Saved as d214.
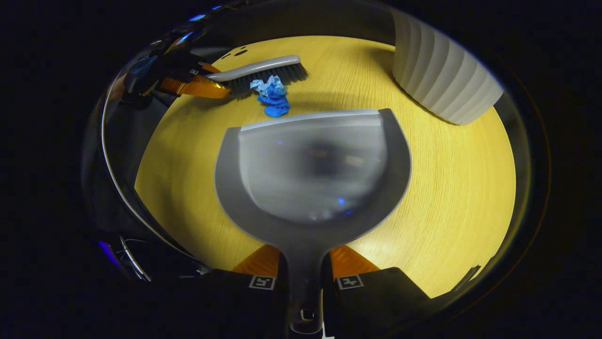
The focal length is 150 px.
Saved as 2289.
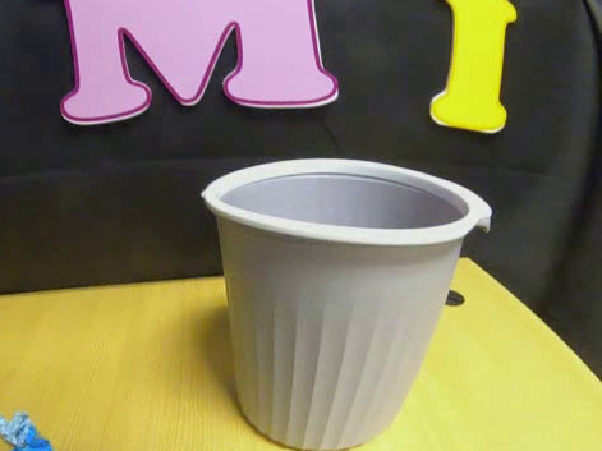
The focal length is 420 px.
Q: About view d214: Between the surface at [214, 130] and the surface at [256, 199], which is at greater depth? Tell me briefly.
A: The farther one is the surface at [214, 130].
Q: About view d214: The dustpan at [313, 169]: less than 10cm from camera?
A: no
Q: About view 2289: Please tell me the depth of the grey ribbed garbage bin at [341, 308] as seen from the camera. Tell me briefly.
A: Around 27.0cm.
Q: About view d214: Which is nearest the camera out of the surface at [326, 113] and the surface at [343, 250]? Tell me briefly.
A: The closer one is the surface at [343, 250].
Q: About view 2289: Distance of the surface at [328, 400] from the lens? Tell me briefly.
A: It's 30.0cm away.
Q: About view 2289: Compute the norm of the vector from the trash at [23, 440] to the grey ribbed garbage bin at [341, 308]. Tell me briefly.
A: ~33.8cm
